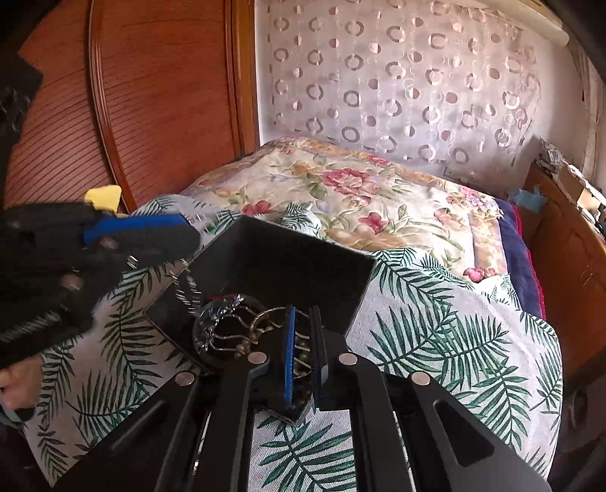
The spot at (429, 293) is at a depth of 8 inches.
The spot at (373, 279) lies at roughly 9 inches from the camera.
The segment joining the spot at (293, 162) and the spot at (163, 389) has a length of 44 inches.
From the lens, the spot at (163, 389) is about 2 inches away.
